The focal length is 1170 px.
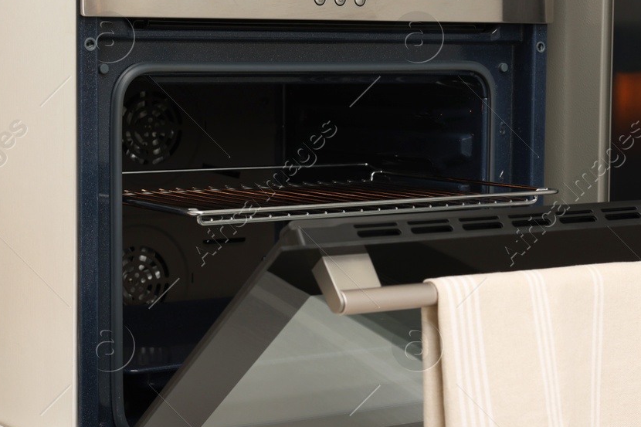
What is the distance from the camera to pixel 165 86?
4.44 ft

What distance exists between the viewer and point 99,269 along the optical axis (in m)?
1.13

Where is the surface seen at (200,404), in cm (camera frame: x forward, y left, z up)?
(109, 11, -18)

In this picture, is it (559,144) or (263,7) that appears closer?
(263,7)

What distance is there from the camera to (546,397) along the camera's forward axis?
1.08 meters

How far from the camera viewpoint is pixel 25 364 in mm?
1229

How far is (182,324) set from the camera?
1.35m

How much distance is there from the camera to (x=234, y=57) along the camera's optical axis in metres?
1.19

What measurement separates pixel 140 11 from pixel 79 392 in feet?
1.22

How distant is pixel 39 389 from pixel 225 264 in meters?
0.27

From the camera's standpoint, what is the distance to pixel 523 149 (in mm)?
1399

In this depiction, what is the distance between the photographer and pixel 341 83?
1350mm

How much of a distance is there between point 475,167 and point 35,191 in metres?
0.51

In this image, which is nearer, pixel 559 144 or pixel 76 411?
pixel 76 411

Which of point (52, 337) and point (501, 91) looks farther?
point (501, 91)

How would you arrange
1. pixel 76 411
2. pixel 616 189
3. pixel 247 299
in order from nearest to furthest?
pixel 247 299, pixel 76 411, pixel 616 189

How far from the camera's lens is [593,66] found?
54.3 inches

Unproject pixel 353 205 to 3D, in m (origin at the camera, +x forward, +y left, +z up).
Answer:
(1.12, -0.03, 0.01)

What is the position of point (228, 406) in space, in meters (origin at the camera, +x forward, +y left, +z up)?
(1.15, 0.09, -0.19)

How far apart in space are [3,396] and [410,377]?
452 mm

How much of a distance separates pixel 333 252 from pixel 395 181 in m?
0.54

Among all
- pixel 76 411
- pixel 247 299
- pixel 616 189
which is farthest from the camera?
pixel 616 189

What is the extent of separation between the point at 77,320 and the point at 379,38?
0.45 meters
